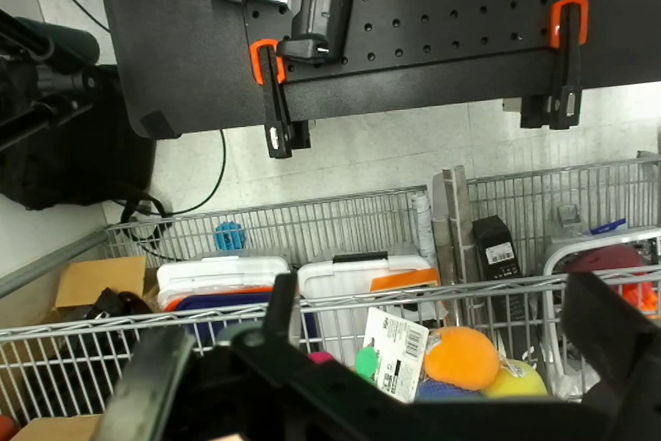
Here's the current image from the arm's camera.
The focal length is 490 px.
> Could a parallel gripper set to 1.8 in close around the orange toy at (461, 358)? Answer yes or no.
no
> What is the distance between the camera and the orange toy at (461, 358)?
Roughly 52.9 cm.
